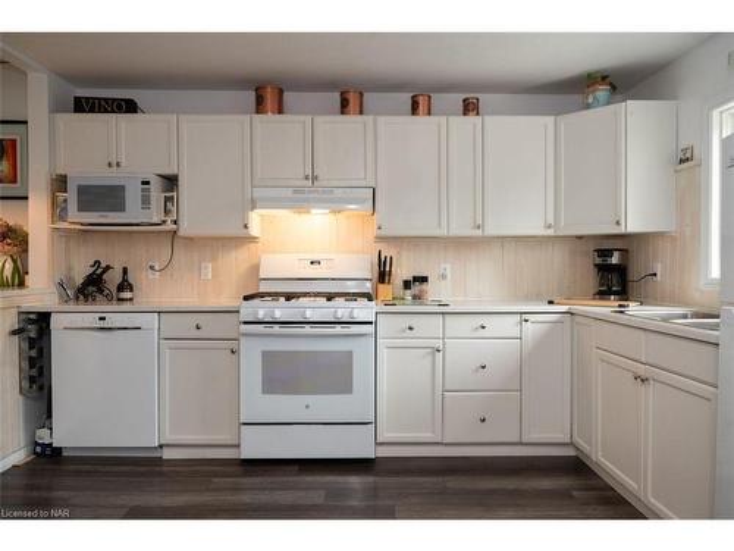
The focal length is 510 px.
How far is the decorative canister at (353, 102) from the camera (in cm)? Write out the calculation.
Edge pixels: (351, 89), (351, 115)
True size ~ 16.8 cm
Apparent size = 115 - 89 = 26 px
Depth = focal length * true size / apparent size = 510 * 16.8 / 26 = 329.5 cm
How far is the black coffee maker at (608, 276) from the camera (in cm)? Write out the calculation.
Edge pixels: (611, 247), (611, 299)
True size ~ 33.5 cm
Apparent size = 299 - 247 = 52 px
Depth = focal length * true size / apparent size = 510 * 33.5 / 52 = 328.6 cm
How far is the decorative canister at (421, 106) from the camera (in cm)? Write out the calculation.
Edge pixels: (421, 93), (421, 116)
True size ~ 15.0 cm
Apparent size = 116 - 93 = 23 px
Depth = focal length * true size / apparent size = 510 * 15.0 / 23 = 332.6 cm
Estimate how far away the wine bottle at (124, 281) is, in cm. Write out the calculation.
Edge pixels: (124, 265), (124, 301)
True size ~ 23.9 cm
Apparent size = 301 - 265 = 36 px
Depth = focal length * true size / apparent size = 510 * 23.9 / 36 = 338.6 cm
